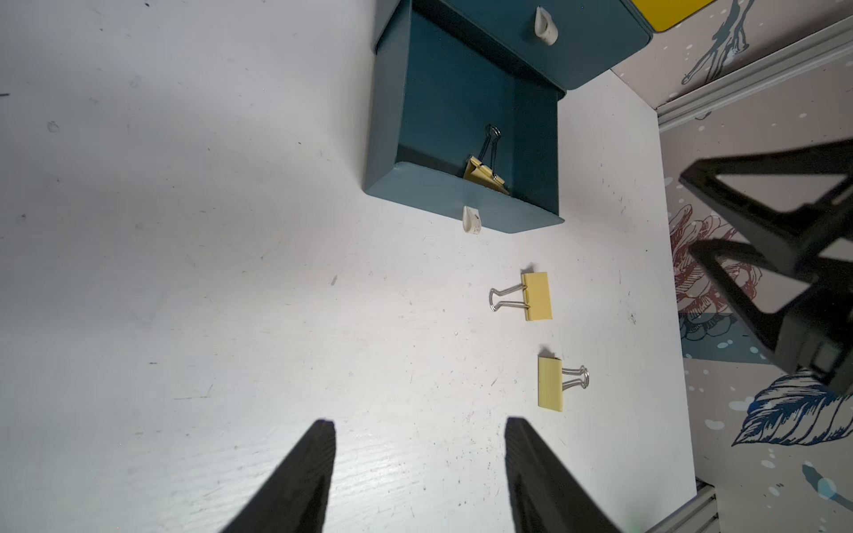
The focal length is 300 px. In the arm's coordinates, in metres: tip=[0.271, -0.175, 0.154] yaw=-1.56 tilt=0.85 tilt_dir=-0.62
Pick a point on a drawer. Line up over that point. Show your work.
Drawer: pixel (442, 91)
Going straight down, the gripper lands at: (308, 368)
Offset right in the picture ≈ 0.115 m
Offset up in the picture ≈ 0.250 m
Picture right, in the arm's axes = (cos(yaw), sin(yaw)) = (cos(-1.56), sin(-1.56)) = (0.011, -1.000)
Picture up, in the arm's axes = (-sin(yaw), cos(yaw)) = (1.000, 0.011)
Move = offset right · picture right + offset up · picture up = 0.115 · (0.011, -1.000) + 0.250 · (1.000, 0.011) = (0.251, -0.112) m
New position = tip + move = (0.271, -0.175) + (0.251, -0.112) = (0.522, -0.287) m
Length of the move = √(0.251² + (-0.112)²) = 0.275 m
Already lined up (within 0.02 m)? 0.275 ≥ 0.02, so no
